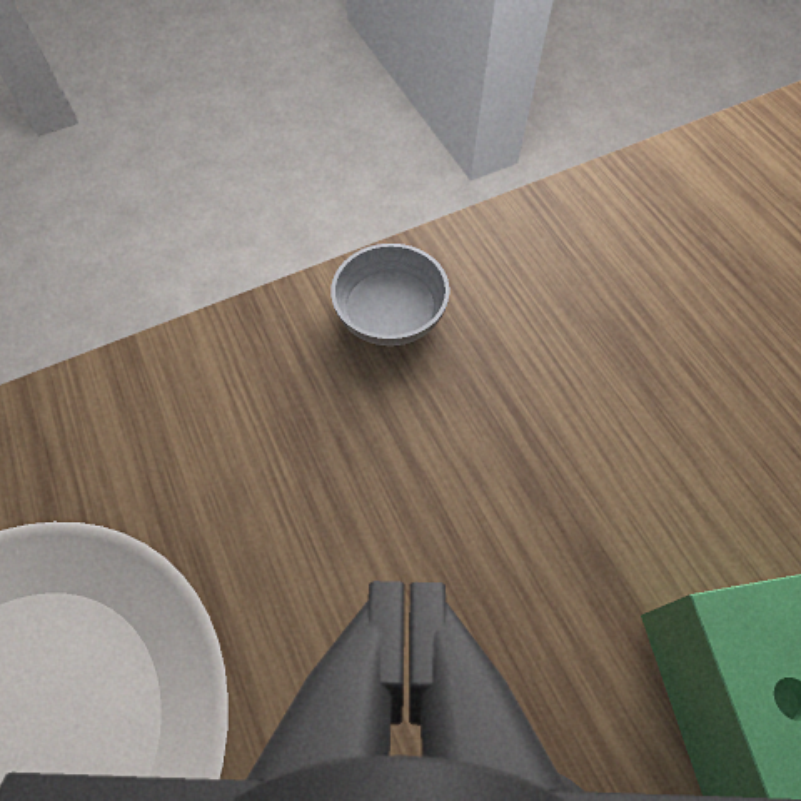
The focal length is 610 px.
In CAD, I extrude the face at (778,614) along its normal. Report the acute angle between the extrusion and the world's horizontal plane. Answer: about 90 deg
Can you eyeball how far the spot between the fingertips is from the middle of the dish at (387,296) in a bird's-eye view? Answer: about 17 cm
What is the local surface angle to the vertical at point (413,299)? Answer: about 90 deg
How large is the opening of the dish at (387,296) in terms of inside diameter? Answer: about 6 cm
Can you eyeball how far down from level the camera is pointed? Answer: about 63 deg
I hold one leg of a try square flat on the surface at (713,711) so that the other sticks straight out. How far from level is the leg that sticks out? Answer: about 0 deg
